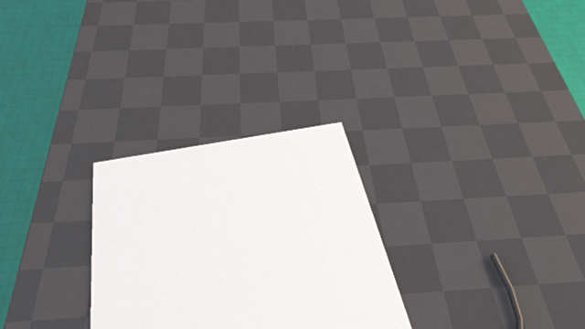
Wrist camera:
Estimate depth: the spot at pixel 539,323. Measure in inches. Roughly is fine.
12 inches
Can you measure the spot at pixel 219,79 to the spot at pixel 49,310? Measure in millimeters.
250 millimeters
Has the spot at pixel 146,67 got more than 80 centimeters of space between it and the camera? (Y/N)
N
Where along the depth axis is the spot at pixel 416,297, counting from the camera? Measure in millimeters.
322 millimeters
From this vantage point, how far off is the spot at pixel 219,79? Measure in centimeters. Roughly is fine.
43 centimeters
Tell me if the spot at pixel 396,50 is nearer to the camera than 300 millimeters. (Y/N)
N
